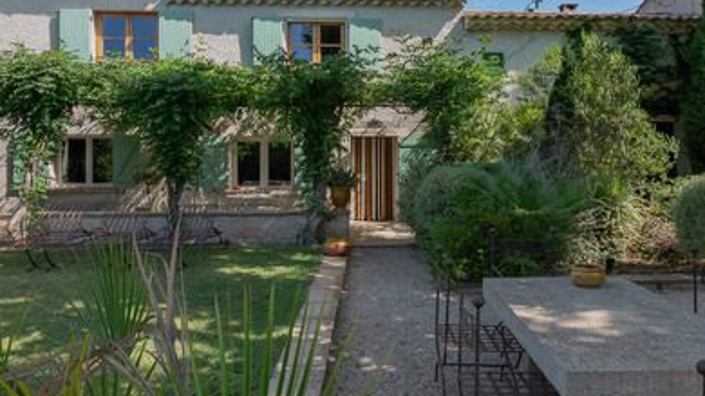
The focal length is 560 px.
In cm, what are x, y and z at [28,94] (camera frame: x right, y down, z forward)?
(-571, -187, 1030)

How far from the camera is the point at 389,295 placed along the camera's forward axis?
678 cm

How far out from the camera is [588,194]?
23.1 ft

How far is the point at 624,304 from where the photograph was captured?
3.66 m

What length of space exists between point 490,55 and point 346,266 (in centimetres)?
696

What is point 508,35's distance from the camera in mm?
13081

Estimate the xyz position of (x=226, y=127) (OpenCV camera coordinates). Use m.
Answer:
(-2.86, -1.68, 13.17)

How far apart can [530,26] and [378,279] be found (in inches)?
327

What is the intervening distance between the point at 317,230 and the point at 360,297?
4128 millimetres

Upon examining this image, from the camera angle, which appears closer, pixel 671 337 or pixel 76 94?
pixel 671 337

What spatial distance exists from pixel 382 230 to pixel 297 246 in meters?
2.51

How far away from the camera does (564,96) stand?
30.4ft

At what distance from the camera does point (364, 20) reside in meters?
13.1

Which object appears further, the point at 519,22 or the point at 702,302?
the point at 519,22

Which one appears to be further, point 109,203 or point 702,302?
point 109,203

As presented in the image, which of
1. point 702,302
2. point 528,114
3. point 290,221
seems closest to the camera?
point 702,302

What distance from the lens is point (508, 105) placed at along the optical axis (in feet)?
39.6

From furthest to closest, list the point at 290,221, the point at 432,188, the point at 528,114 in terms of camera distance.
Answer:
the point at 290,221 → the point at 528,114 → the point at 432,188

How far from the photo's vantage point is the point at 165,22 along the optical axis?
1321cm

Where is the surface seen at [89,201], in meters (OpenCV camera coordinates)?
(-5.90, 0.03, 13.26)

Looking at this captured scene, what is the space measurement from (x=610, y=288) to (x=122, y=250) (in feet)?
11.3

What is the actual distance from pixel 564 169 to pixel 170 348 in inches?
334

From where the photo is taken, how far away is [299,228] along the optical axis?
12097 mm
